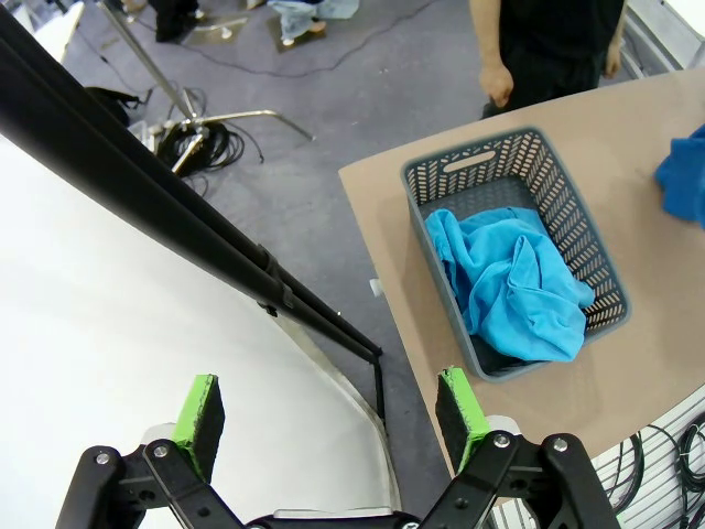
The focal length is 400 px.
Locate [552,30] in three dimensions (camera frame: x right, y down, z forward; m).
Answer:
(0.423, -0.500, 0.671)

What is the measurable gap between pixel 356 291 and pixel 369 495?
2.491ft

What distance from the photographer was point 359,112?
1759 millimetres

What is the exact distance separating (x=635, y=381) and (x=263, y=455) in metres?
0.59

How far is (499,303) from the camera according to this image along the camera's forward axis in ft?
1.59

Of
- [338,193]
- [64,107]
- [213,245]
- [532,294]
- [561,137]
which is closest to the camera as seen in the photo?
[64,107]

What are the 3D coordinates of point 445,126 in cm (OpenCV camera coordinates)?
(41.1, -62.0, 167.3)

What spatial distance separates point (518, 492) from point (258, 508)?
46.4cm

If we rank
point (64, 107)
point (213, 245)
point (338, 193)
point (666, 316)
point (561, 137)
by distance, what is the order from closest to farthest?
point (64, 107), point (213, 245), point (666, 316), point (561, 137), point (338, 193)

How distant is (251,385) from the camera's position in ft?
2.51

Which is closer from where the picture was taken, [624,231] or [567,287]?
[567,287]

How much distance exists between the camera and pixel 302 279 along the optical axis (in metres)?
1.56

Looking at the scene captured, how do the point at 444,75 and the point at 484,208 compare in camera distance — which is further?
the point at 444,75

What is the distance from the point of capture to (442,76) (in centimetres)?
176.7

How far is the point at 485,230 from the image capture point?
1.668 ft

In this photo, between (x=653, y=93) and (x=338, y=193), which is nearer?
(x=653, y=93)

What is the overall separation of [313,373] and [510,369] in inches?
34.18

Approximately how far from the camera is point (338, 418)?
1.04 meters

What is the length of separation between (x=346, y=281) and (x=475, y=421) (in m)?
1.42

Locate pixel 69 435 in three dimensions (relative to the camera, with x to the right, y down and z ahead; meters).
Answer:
(-0.274, 0.164, 0.293)

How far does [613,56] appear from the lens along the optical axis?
0.78 meters

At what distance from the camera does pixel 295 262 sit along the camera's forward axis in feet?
5.20

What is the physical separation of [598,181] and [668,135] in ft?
0.81
